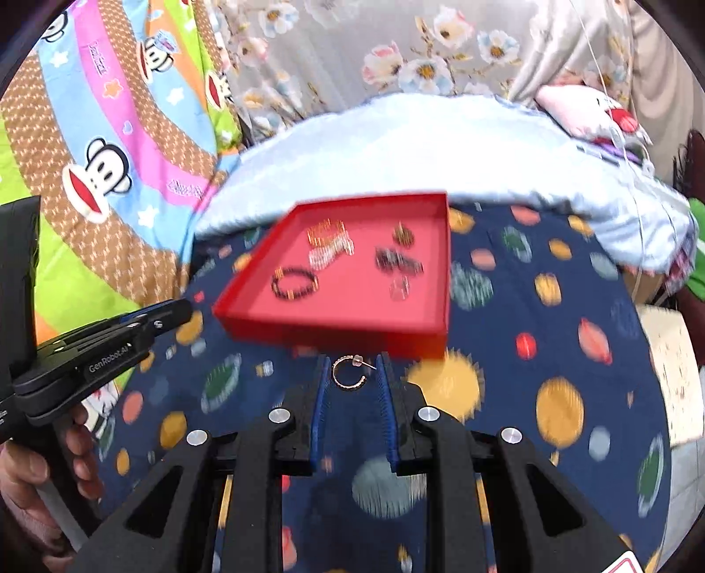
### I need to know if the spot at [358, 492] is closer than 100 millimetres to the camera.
no

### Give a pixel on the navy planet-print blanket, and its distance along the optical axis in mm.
[551, 353], 200 millimetres

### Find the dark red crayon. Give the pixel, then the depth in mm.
no dark red crayon visible

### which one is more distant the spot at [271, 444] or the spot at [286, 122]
the spot at [286, 122]

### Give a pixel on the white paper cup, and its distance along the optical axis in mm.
not found

